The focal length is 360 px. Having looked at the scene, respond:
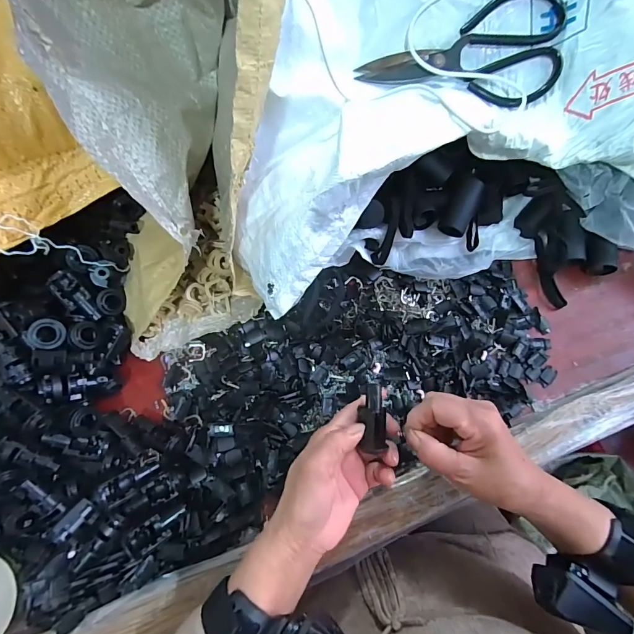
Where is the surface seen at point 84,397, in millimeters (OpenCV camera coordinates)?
(-219, 77, 354)

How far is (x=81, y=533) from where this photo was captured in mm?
314

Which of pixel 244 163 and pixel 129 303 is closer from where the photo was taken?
pixel 244 163

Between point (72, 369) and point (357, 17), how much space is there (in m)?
0.44

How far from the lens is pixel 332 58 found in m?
0.37

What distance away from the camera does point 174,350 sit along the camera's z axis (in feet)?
1.29

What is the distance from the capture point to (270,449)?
35.1 cm

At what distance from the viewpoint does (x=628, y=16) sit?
0.33m

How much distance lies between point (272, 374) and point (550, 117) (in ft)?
1.29

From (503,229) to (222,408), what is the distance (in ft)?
1.25

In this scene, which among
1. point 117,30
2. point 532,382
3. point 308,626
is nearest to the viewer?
point 308,626

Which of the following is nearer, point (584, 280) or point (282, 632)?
point (282, 632)

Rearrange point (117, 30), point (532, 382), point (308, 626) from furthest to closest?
point (532, 382)
point (117, 30)
point (308, 626)

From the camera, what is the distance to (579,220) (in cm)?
40.2

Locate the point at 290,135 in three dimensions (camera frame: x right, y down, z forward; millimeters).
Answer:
(-26, -183, 374)

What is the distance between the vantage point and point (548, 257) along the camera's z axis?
417 mm

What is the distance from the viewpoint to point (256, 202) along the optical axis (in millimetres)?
352

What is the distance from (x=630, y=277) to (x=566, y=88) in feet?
0.76

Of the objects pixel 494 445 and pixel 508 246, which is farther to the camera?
pixel 508 246

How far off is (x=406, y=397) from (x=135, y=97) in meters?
0.35

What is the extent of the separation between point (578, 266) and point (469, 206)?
0.521 ft

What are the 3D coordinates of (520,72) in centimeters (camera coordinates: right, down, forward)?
(21.3, -25.3, 37.1)

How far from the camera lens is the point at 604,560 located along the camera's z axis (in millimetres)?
248
